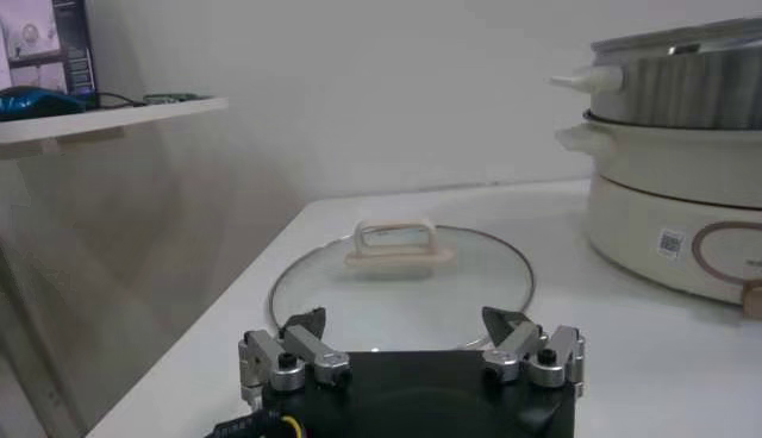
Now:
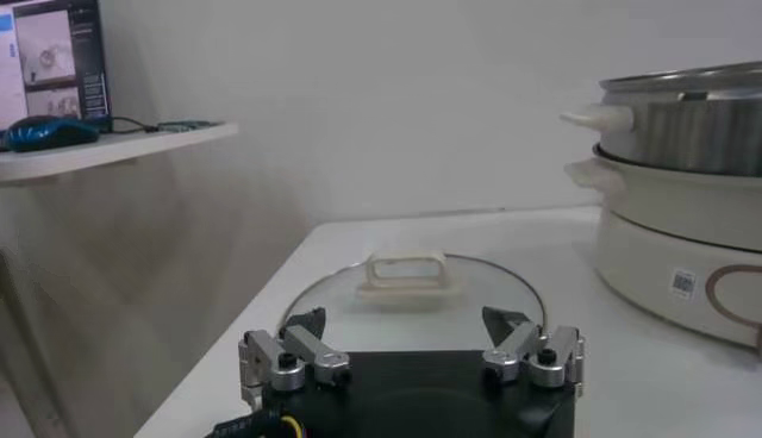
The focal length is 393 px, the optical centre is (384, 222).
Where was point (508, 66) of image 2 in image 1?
[502, 36]
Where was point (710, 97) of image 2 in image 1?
[702, 49]
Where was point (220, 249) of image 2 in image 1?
[214, 228]
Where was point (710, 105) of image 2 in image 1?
[702, 57]
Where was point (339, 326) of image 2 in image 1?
[329, 294]
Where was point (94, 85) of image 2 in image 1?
[80, 60]
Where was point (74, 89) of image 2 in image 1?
[59, 65]
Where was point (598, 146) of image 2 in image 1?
[588, 112]
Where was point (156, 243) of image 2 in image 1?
[149, 223]
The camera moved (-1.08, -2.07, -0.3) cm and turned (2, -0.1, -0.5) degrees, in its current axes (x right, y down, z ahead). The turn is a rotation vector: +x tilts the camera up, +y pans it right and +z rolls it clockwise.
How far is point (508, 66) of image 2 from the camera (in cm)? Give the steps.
In image 1: (502, 36)
Lens distortion: small
Corrected for the turn = (502, 36) rotated by (-2, 0.1, 0.5) degrees = (502, 53)
Parallax in y = 53 - 66 = -13 px
Pixels from centre = 53 - 222 = -169 px
Depth = (focal length * move down - pixels from centre * move ahead) / parallax = (393 * (-2.07) - (-169) * (-0.3)) / (-13) = (-813.51 - 50.7) / (-13) = -864.21 / (-13) = 66.5 cm
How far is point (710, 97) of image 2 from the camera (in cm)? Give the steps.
In image 1: (702, 49)
Lens distortion: small
Corrected for the turn = (702, 49) rotated by (-2, 0.1, 0.5) degrees = (700, 68)
Parallax in y = 68 - 97 = -29 px
Pixels from centre = 68 - 222 = -154 px
Depth = (focal length * move down - pixels from centre * move ahead) / parallax = (393 * (-2.07) - (-154) * (-0.3)) / (-29) = (-813.51 - 46.2) / (-29) = -859.71 / (-29) = 29.6 cm
